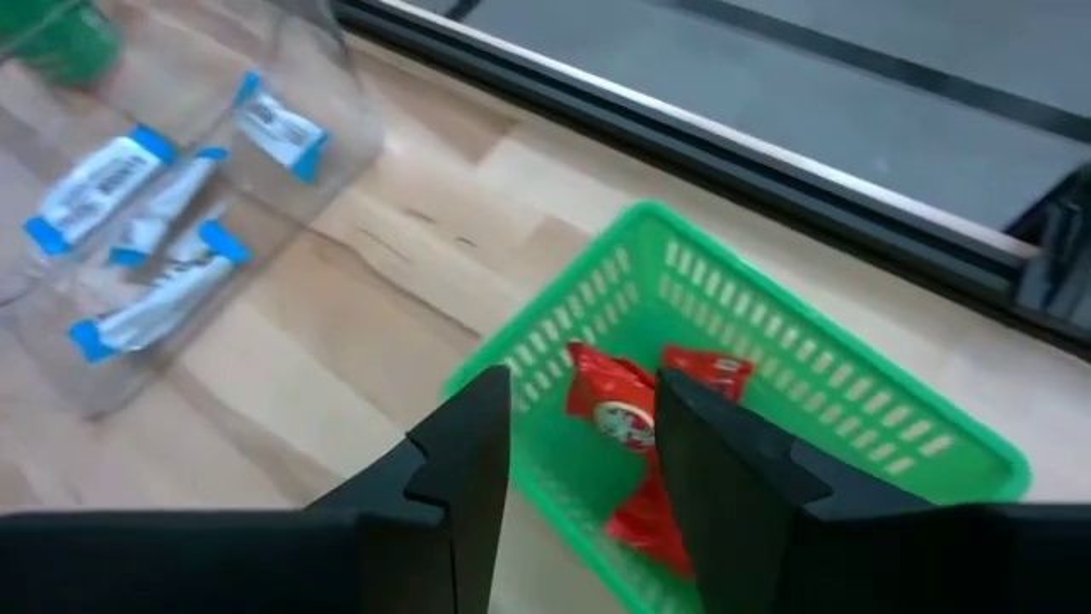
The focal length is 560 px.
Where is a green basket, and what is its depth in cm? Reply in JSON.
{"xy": [657, 289], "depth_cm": 24.5}
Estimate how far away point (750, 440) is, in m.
0.075
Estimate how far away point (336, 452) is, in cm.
25.4
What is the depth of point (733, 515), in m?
0.074
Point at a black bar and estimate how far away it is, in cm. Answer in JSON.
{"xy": [914, 248], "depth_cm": 23.0}
